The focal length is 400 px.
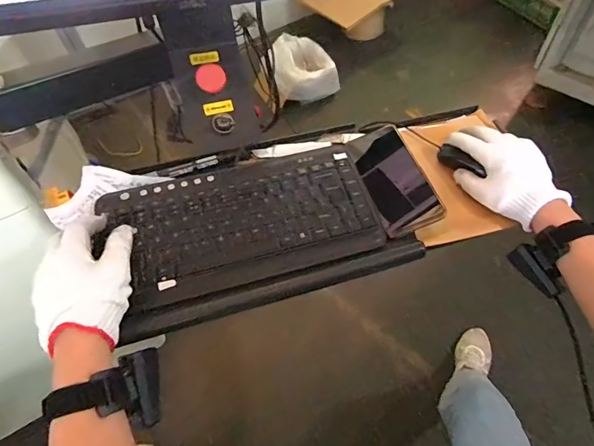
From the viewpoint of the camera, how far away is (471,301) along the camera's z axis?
1.245 metres

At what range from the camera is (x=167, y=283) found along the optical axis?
17.34 inches

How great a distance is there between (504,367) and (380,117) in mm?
1229

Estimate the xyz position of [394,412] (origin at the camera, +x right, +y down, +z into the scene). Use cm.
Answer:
(28.2, 54.2, 115.7)

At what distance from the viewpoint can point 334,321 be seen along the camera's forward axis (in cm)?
125.2

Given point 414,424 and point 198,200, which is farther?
point 414,424

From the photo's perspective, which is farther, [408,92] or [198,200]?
[408,92]

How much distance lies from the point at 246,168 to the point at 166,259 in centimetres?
14.7

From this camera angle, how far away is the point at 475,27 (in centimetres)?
202.5

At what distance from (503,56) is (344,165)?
1842 mm

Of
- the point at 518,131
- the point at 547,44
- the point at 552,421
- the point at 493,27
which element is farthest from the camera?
the point at 493,27

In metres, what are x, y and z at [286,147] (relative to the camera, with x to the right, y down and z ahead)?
(-0.014, -0.105, 0.562)

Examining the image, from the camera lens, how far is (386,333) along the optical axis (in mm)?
1229

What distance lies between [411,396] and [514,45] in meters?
1.745

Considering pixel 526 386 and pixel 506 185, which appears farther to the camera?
pixel 526 386

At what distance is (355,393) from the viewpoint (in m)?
1.193

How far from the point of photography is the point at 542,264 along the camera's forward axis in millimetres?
458

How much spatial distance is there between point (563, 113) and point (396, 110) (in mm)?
727

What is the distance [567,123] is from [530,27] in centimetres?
62.1

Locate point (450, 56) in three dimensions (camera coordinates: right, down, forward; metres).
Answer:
(0.772, -0.840, 1.938)

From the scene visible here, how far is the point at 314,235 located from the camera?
1.519ft

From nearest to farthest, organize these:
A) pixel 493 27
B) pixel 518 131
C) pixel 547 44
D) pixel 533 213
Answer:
pixel 533 213 → pixel 547 44 → pixel 518 131 → pixel 493 27

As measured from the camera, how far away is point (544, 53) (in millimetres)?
1554
